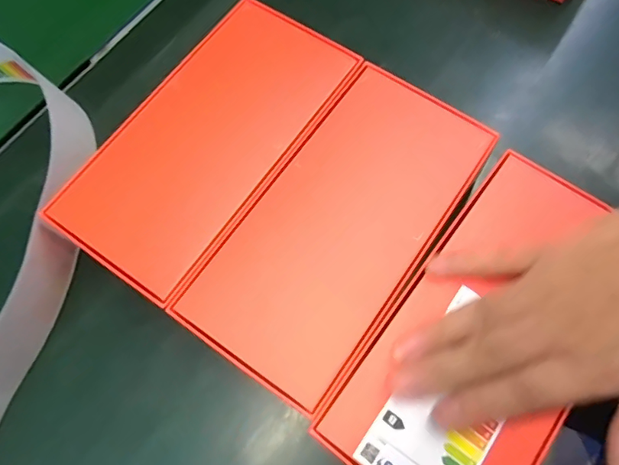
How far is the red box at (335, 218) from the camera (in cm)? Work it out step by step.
Opposite edges: (429, 96), (240, 366)
Physical span ≈ 19.4 cm
Apparent span = √((429 - 240)² + (366 - 96)²) = 330 px
Focal length ≈ 490 px
Depth = focal length · physical span / apparent span = 490 · 19.4 / 330 = 28.8 cm
